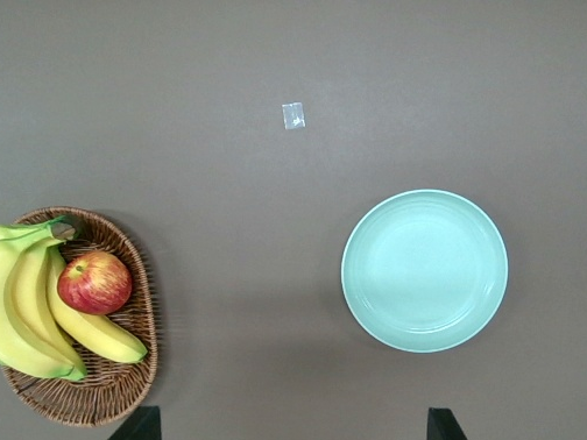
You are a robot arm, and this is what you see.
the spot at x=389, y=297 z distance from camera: 55 cm
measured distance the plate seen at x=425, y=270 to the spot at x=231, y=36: 37 cm
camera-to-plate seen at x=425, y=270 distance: 54 cm
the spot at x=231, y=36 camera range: 56 cm
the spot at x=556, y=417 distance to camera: 54 cm
